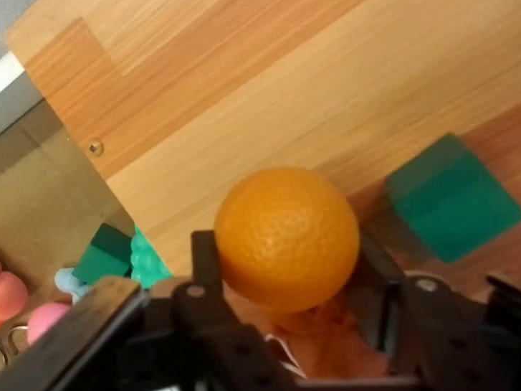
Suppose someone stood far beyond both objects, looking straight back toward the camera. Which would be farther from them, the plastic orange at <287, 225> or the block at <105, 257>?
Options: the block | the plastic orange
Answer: the plastic orange
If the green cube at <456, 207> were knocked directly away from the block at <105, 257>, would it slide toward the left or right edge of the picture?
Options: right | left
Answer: right
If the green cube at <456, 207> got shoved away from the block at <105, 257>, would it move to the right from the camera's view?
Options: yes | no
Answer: yes
